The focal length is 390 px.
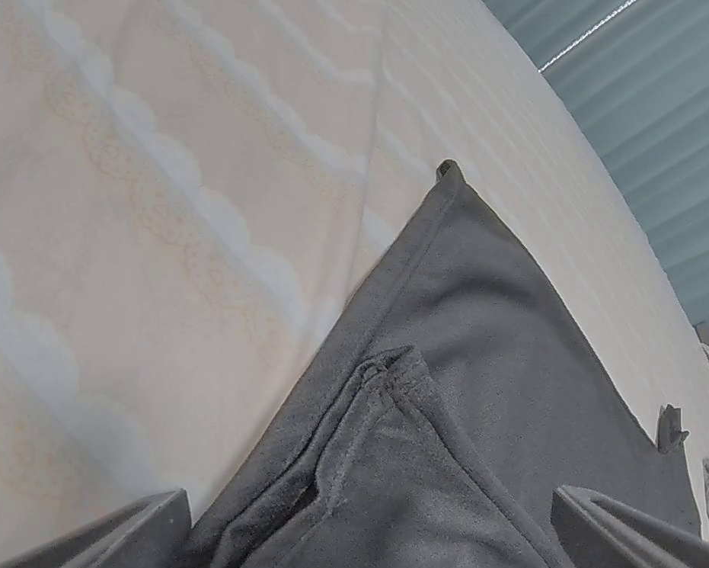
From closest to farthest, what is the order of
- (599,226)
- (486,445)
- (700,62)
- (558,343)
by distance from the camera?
1. (486,445)
2. (558,343)
3. (599,226)
4. (700,62)

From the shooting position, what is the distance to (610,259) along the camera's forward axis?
527mm

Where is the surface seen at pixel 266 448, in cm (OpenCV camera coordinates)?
(-2.6, 4.7, 10.8)

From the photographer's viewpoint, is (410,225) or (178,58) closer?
(178,58)

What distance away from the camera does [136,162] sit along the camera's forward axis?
0.128 meters

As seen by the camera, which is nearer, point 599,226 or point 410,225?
point 410,225

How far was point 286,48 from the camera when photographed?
8.83 inches

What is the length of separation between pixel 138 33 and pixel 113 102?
0.171 ft

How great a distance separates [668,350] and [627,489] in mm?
503

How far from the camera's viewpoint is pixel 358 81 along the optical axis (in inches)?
9.91

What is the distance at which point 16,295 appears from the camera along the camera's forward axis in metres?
0.088

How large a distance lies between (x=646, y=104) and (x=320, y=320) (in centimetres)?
168.4

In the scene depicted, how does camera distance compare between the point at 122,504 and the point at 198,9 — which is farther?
the point at 198,9

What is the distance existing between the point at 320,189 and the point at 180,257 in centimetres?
7.9

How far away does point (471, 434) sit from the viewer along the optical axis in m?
0.170

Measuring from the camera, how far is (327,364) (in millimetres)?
136

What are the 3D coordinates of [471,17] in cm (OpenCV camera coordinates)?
(23.5, -54.7, 70.4)

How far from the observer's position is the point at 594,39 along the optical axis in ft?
3.923

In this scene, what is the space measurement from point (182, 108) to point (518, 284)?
22.2 centimetres

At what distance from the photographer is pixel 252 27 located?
0.697 feet

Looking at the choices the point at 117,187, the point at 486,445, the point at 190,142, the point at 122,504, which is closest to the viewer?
the point at 122,504

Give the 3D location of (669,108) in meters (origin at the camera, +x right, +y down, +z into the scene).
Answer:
(1.169, -0.675, 1.163)

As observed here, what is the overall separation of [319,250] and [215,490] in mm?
100
